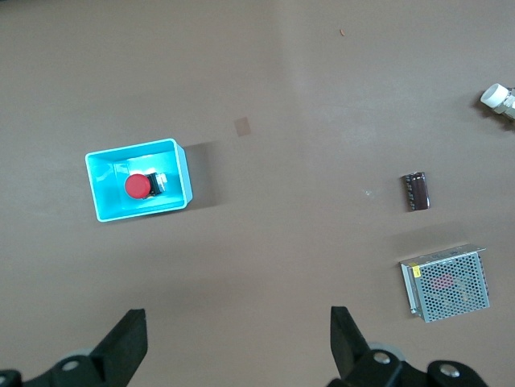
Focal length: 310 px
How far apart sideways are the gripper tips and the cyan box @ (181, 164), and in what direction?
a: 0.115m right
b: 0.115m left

b

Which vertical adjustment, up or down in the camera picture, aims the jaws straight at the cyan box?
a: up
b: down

a

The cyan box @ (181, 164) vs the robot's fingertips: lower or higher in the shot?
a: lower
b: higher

b

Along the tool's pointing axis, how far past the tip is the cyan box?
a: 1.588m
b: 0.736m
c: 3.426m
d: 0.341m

d

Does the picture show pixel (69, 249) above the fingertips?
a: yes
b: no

a

